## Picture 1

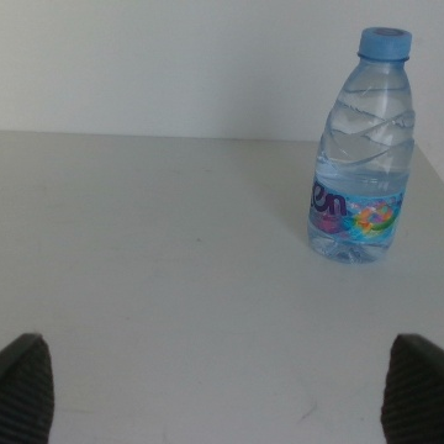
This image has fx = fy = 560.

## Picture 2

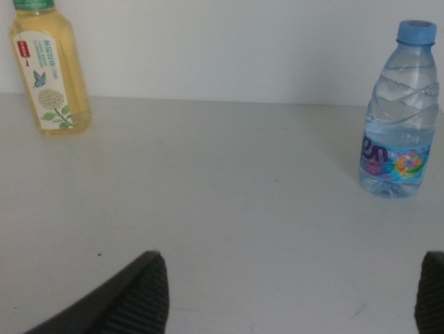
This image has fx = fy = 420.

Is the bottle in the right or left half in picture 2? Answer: right
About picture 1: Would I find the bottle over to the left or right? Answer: right
